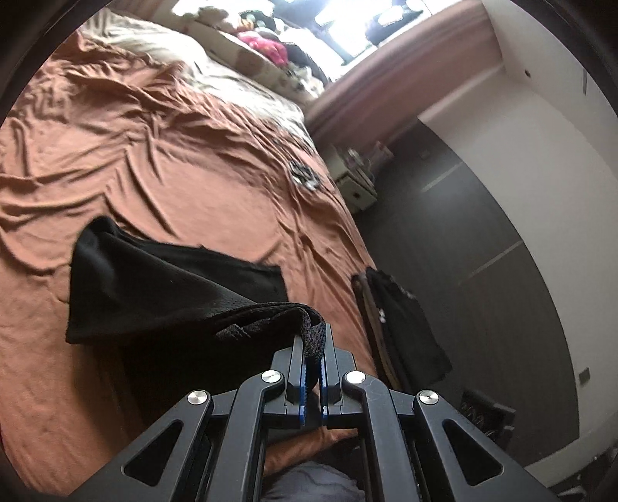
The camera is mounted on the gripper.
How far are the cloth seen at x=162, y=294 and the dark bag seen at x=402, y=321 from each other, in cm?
Close to 54.6 cm.
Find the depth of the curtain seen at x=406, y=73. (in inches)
I'd say 43.2 in.
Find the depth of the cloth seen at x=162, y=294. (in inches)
The camera is 6.4 in from the cloth seen at x=162, y=294.
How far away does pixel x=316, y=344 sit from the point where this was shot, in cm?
It's 10.3 cm away.
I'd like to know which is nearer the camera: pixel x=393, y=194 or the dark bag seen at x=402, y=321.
Closer: the dark bag seen at x=402, y=321
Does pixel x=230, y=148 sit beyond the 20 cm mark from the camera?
yes
